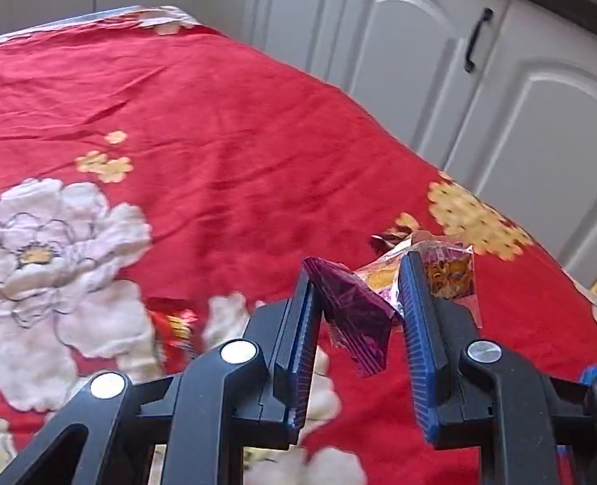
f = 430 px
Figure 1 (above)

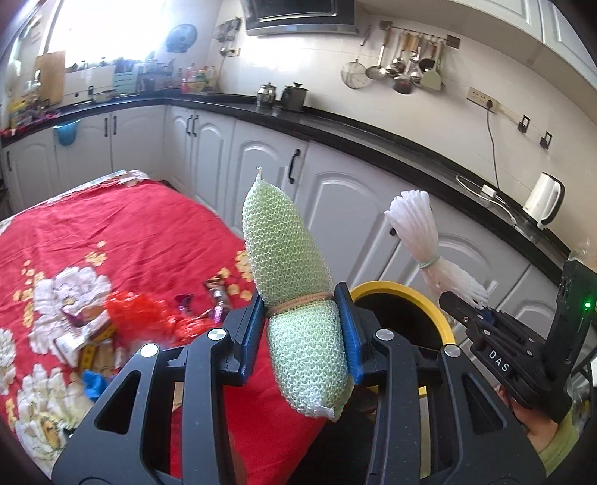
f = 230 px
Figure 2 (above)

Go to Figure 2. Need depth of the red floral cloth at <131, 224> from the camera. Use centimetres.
35.4
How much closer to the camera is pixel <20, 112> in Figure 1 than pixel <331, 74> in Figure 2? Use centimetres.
74.9
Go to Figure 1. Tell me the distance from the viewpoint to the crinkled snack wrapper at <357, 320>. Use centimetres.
10.9
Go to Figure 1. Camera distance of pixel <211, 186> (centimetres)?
30.2
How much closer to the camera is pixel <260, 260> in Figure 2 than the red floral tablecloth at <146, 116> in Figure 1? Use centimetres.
24.2
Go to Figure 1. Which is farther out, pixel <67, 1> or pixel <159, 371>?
pixel <67, 1>
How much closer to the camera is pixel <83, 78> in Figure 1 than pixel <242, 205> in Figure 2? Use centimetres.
65.2
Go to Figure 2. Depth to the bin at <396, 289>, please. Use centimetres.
47.9
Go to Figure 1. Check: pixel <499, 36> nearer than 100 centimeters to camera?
yes
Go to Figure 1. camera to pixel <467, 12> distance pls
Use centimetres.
65.3
